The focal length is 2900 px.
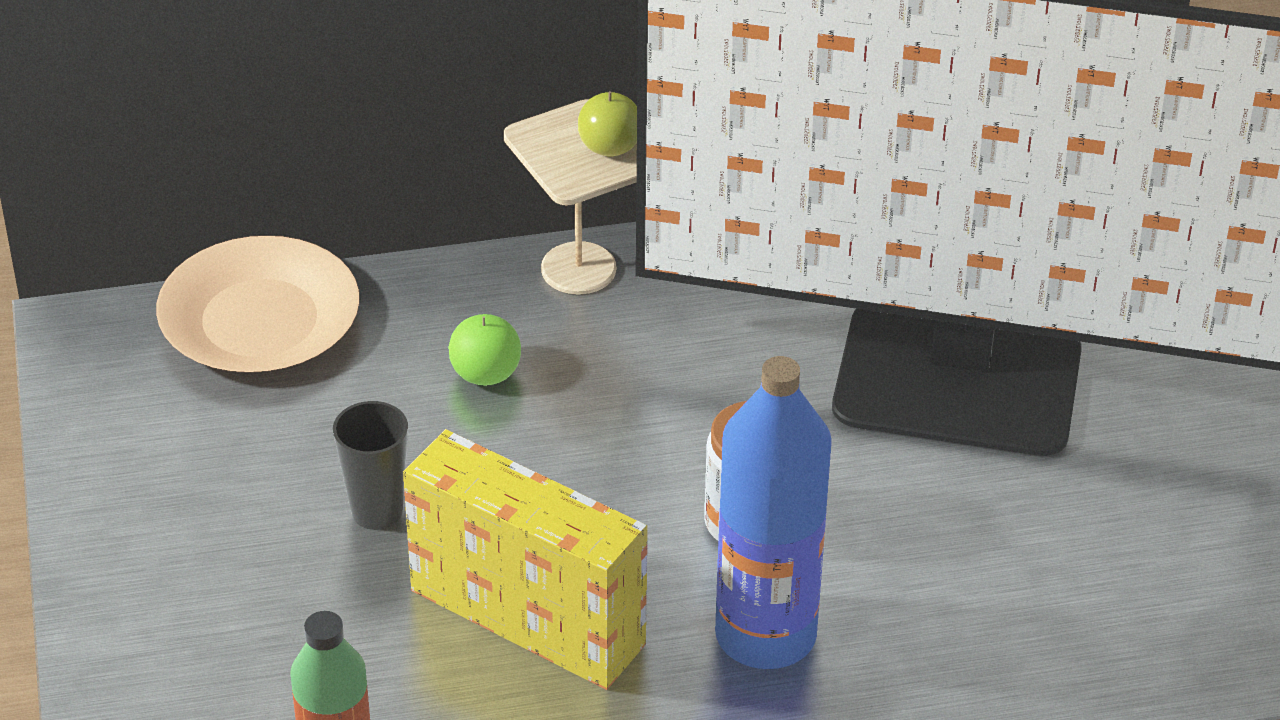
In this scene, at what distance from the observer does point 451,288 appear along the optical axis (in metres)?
2.812

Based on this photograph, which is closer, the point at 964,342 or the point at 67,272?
the point at 964,342

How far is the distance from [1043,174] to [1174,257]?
14.4 centimetres

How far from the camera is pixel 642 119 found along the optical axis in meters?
2.583

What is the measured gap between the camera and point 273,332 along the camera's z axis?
2758mm

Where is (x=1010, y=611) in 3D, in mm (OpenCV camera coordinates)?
(322, 218, 2514)

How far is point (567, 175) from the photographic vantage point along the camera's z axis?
269.6 centimetres

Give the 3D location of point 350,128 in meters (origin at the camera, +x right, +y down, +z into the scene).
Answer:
(-0.302, -0.241, 3.020)

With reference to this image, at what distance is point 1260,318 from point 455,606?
0.762 metres

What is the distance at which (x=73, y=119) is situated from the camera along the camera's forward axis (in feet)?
9.649

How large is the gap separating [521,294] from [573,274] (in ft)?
0.180

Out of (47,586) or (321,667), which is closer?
(321,667)

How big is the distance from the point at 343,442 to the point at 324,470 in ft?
0.303

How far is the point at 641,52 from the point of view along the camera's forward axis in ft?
8.308

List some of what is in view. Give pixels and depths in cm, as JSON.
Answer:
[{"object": "plate", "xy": [257, 303], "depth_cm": 278.8}, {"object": "cup", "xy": [373, 461], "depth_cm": 250.7}]

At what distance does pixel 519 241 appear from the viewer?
2.863m

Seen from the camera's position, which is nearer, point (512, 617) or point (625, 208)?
point (512, 617)

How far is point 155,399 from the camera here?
2.697m
